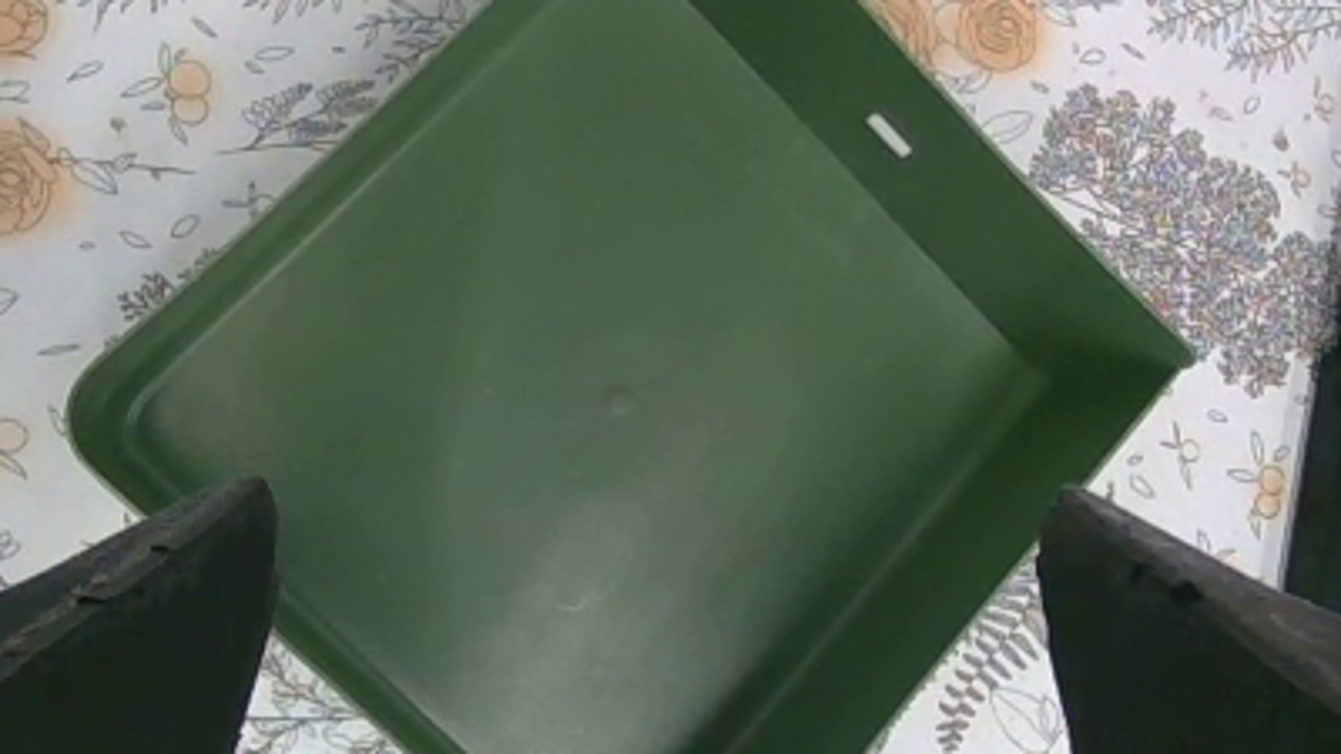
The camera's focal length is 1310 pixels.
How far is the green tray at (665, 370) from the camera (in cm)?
32.1
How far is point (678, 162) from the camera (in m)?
0.359
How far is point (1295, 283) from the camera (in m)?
0.417
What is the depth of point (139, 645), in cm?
11.1
